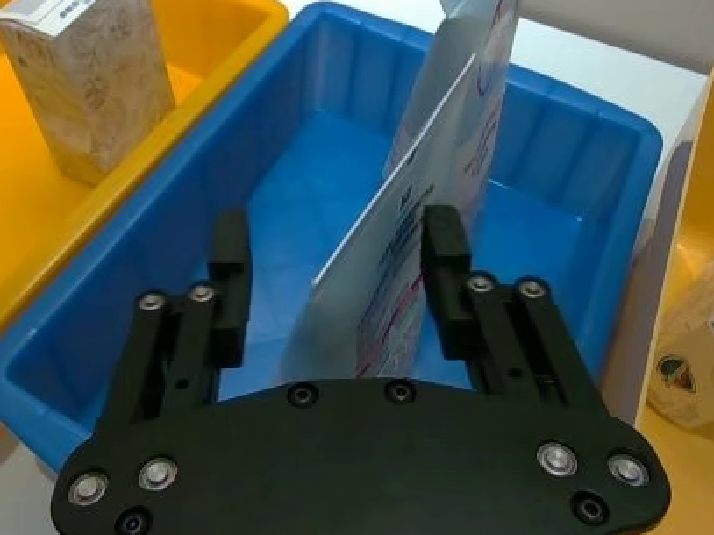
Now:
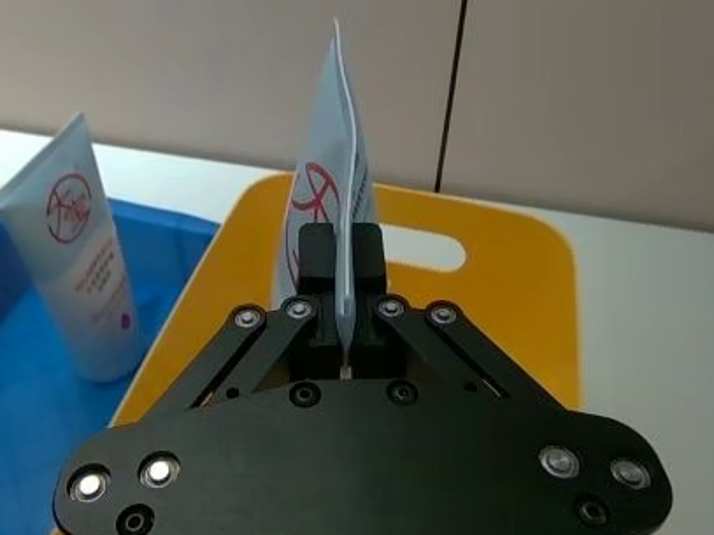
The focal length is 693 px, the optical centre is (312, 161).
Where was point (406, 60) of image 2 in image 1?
out of view
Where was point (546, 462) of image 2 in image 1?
on the gripper
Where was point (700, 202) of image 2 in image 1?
out of view
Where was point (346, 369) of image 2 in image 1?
moved
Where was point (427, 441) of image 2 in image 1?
on the gripper
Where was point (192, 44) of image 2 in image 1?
out of view
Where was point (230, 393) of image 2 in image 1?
on the gripper
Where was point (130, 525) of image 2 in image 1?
on the gripper
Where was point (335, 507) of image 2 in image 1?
on the gripper
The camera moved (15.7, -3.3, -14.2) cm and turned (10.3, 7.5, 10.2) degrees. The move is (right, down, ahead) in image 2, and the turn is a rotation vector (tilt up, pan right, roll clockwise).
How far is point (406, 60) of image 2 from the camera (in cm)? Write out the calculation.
In image 1: out of view, so can't triangulate
Estimated depth ≈ 52.9 cm
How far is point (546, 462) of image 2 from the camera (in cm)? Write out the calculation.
In image 1: it moves with the camera, so can't triangulate
Estimated depth ≈ 10.8 cm
